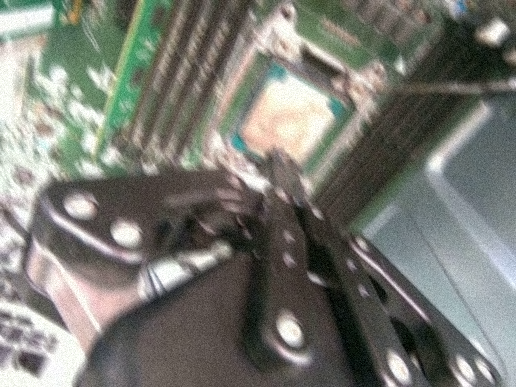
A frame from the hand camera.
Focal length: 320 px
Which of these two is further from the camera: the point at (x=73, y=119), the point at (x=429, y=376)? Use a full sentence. Between the point at (x=73, y=119) and the point at (x=429, y=376), the one lying at greater depth is the point at (x=73, y=119).
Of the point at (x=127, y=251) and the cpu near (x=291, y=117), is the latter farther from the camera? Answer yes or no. Yes.
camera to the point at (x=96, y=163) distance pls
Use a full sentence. From where the picture was taken, the point at (x=96, y=163) is about 20.2 centimeters away.
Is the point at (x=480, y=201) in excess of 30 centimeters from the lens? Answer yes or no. No.
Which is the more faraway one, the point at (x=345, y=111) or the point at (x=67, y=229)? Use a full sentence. Of the point at (x=345, y=111) and the point at (x=67, y=229), the one sitting further away is the point at (x=345, y=111).
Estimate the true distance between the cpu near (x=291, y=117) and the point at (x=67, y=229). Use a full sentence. The straight-line distance between the cpu near (x=291, y=117) and the point at (x=67, y=229) is 13.5 centimeters.
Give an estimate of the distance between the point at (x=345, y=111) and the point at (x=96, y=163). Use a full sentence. In the real scene, the point at (x=345, y=111) and the point at (x=96, y=163) are separated by 15.6 centimeters, point to point.
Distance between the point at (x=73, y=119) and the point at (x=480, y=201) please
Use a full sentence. As the crow flies, the point at (x=73, y=119) to the point at (x=480, y=201) is 22.7 centimeters.
